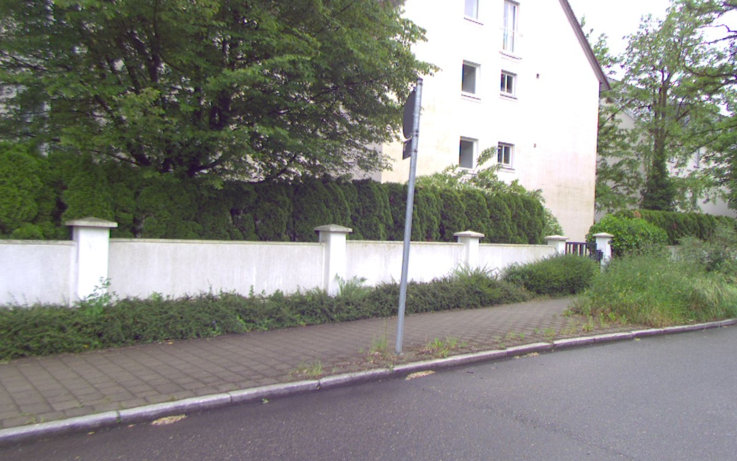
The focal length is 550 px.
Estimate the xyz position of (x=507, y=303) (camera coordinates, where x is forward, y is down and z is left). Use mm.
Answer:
(11325, 1455, -2896)

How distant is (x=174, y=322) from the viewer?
7069 mm

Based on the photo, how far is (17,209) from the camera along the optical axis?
6.93 metres

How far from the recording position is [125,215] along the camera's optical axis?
7937 mm

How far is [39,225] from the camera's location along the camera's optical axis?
7253 millimetres

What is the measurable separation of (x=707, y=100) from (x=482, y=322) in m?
27.5

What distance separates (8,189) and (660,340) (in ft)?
30.4

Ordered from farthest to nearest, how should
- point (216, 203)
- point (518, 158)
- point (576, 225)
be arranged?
point (576, 225)
point (518, 158)
point (216, 203)

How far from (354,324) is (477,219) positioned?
18.8ft

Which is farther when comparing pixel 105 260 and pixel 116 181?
pixel 116 181

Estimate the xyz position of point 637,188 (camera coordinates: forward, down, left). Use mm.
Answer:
(34728, -2575, -17172)

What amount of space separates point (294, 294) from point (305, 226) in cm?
123

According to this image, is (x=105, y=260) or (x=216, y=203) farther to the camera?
(x=216, y=203)

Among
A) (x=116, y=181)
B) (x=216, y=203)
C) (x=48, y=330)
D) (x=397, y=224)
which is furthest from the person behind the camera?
(x=397, y=224)

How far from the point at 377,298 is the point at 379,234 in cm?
163

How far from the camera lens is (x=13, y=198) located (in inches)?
271

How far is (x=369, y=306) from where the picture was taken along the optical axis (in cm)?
919

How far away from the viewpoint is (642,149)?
1128 inches

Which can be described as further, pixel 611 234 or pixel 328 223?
pixel 611 234

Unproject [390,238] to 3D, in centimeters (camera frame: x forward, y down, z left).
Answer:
(1155, 17, -46)

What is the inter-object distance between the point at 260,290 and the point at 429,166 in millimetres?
11169

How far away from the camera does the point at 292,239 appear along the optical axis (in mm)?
10136

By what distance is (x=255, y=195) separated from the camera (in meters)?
9.24
